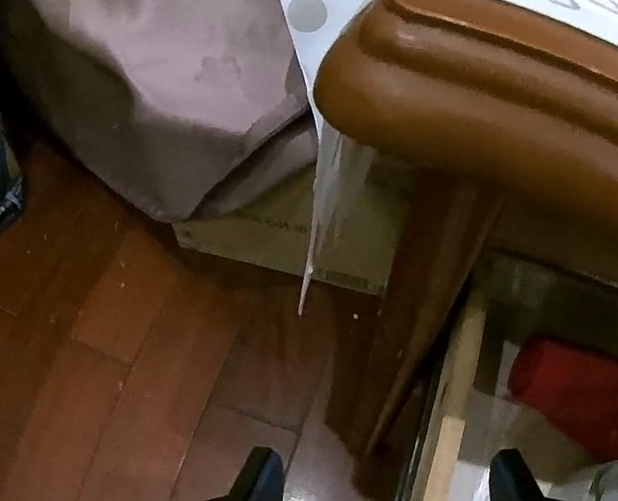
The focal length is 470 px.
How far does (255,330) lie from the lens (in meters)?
0.558

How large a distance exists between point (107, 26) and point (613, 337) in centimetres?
53.4

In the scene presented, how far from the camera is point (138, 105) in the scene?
434 millimetres

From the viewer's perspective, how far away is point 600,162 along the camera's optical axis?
0.072m

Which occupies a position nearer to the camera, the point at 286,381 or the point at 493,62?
the point at 493,62

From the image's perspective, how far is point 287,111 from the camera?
15.65 inches

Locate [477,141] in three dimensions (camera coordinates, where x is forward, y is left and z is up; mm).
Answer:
(78, -29, 20)

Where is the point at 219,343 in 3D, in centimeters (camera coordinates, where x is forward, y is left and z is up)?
(55.0, 11.0, -10.9)

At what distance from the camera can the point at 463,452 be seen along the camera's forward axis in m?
0.231

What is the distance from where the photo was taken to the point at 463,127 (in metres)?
0.078

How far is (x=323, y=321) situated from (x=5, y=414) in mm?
452

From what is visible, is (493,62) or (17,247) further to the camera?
(17,247)

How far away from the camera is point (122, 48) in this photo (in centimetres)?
41.9

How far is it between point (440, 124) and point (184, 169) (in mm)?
417

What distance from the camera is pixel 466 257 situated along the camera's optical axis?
16.0cm

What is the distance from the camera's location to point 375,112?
0.084 m

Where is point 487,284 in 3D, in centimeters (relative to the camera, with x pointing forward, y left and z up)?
(21.8, -8.7, -1.5)

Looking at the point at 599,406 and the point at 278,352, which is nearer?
the point at 599,406

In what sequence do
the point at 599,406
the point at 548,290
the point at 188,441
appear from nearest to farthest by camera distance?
the point at 599,406
the point at 548,290
the point at 188,441

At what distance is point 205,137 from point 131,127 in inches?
4.22

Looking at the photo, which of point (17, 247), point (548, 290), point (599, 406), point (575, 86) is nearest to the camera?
point (575, 86)

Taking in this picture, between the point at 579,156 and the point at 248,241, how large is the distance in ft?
1.656

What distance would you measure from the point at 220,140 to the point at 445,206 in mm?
320
